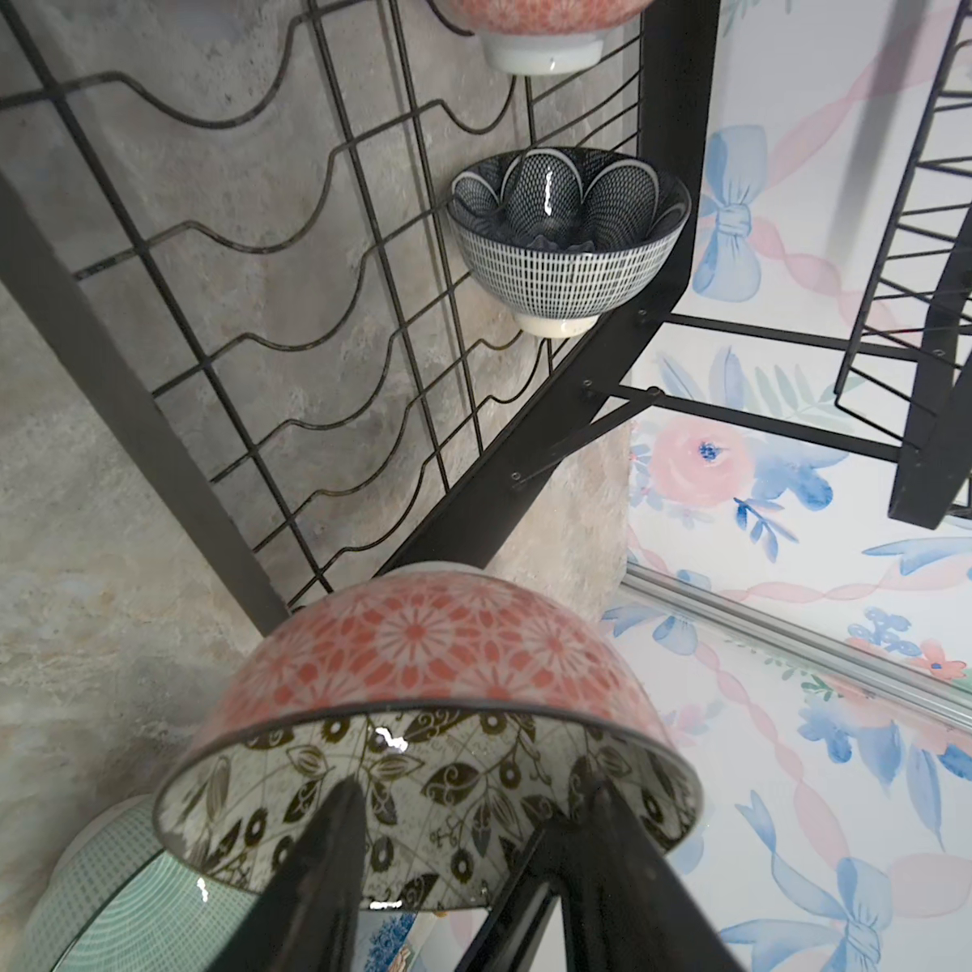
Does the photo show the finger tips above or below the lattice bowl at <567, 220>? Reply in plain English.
The finger tips appear below the lattice bowl at <567, 220> in the photo.
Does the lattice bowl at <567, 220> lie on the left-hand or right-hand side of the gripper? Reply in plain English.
Right, as far as I can tell.
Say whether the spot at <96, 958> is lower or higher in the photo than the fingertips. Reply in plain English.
In the photo, the spot at <96, 958> appears lower than the fingertips.
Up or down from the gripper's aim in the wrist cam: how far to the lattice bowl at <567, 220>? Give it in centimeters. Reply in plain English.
7.9 cm up in the tool frame.
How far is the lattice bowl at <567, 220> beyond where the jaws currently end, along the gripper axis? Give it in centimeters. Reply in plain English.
26.0 cm or so.
